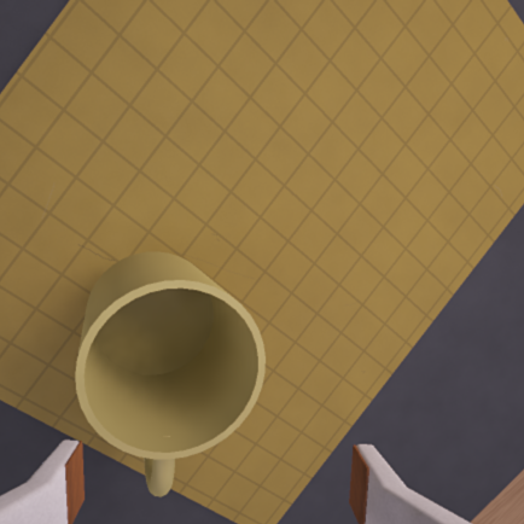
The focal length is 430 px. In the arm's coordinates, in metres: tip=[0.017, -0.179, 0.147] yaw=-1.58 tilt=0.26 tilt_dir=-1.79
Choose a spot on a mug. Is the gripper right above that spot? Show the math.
Mug: at (166, 362)
Going straight down, the gripper lands at: (172, 358)
Gap right in the image ≈ -0.003 m
Gap up in the image ≈ -0.003 m
Image right, in the arm's axes = (cos(yaw), sin(yaw)) = (cos(-1.58), sin(-1.58)) = (-0.009, -1.000)
Image up, in the arm's axes = (-sin(yaw), cos(yaw)) = (1.000, -0.009)
Move = gap right * image right + gap up * image up = -0.003 * (-0.009, -1.000) + (-0.003) * (1.000, -0.009) = (-0.003, 0.003) m
New position = tip + move = (0.017, -0.179) + (-0.003, 0.003) = (0.014, -0.176) m
Distance to move = sqrt((-0.003)^2 + 0.003^2) = 0.004 m
Lined up (within 0.02 m)? 0.004 < 0.02, so yes
